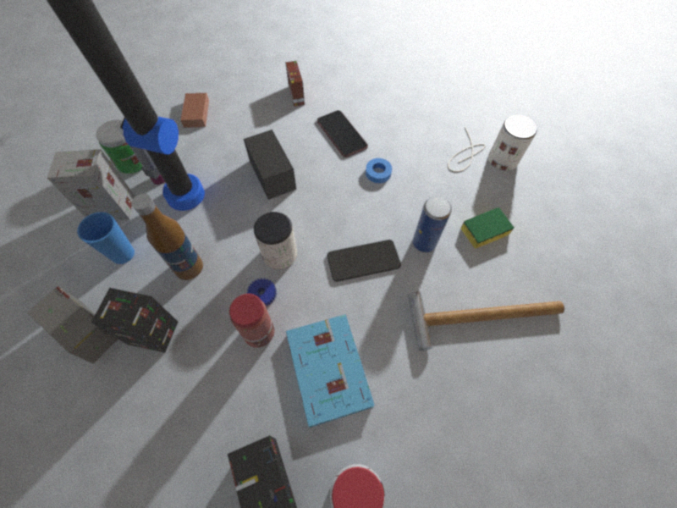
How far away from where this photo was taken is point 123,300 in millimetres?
659

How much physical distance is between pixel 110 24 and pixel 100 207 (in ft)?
2.48

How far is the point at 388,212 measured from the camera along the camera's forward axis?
0.90 metres

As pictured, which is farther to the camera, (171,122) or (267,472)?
(171,122)

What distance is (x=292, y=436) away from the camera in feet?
2.23

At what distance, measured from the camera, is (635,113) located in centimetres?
105.8

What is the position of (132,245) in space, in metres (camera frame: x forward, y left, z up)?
(0.858, 0.443, 0.017)

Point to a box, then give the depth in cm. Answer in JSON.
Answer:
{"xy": [295, 83], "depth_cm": 100.2}

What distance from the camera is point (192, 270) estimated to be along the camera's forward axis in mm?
799

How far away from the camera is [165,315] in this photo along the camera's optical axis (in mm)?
721

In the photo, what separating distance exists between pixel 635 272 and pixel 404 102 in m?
0.67

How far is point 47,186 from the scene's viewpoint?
0.93 m

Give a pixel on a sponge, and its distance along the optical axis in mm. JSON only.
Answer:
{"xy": [487, 228], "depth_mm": 848}

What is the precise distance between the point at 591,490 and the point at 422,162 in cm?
71.6

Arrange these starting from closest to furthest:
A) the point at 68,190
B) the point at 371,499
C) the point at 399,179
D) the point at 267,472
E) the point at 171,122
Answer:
the point at 371,499
the point at 267,472
the point at 171,122
the point at 68,190
the point at 399,179

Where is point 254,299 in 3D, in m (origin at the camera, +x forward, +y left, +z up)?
(0.663, 0.140, -0.075)

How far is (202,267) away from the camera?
832 millimetres

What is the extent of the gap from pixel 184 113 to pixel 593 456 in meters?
1.13

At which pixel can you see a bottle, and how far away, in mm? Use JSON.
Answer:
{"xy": [168, 240], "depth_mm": 695}

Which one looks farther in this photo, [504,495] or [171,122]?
[171,122]
